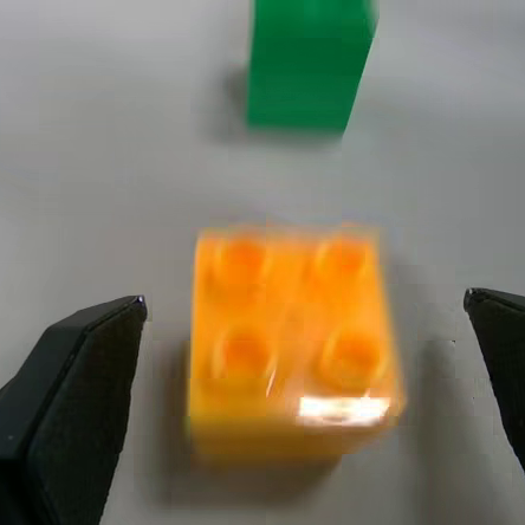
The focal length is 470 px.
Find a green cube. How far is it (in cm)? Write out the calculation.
Pixel: (311, 44)
Edge pixels: (250, 59), (363, 66)
Size in pixels = sqrt((363 - 250)**2 + (66 - 59)**2) = 113 px
Physical size ~ 3.0 cm
Depth = focal length * physical size / size in pixels = 470 * 3.0 / 113 = 12.5 cm
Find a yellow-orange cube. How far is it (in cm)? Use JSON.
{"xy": [296, 378], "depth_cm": 7.7}
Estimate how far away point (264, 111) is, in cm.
13.8
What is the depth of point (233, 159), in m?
0.139
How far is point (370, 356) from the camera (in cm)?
7.8
